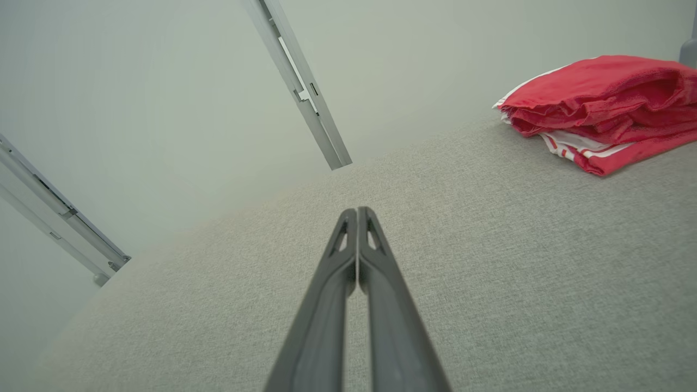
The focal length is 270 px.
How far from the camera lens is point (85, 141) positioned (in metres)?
0.86

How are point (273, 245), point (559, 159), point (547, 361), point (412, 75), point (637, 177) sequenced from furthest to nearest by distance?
point (412, 75) → point (273, 245) → point (559, 159) → point (637, 177) → point (547, 361)

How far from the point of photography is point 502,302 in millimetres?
192

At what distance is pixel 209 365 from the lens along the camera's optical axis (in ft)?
0.83

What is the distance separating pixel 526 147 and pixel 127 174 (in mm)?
1164

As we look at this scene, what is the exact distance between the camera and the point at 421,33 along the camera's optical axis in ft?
2.15

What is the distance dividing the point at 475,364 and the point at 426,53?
27.57 inches

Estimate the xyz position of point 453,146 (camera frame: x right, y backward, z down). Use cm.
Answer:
(15.5, -39.6, -7.2)

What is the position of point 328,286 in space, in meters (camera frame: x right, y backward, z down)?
(-0.005, -0.072, 0.024)

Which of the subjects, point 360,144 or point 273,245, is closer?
point 273,245

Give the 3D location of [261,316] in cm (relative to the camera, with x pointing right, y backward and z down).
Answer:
(-8.8, -27.2, 12.3)

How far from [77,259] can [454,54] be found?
1.49 metres

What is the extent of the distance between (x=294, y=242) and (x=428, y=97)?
1.916ft

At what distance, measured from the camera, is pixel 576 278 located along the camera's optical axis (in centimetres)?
18.3

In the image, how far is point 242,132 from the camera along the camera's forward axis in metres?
0.83

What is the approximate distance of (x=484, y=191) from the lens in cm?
28.5

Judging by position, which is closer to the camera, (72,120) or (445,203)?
(445,203)

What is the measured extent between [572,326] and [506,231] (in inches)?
3.46

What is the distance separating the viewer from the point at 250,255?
370 millimetres

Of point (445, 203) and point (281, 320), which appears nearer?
point (281, 320)

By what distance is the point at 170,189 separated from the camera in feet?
3.12

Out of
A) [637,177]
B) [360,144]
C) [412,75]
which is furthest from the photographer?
[360,144]

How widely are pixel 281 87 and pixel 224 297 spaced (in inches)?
23.92
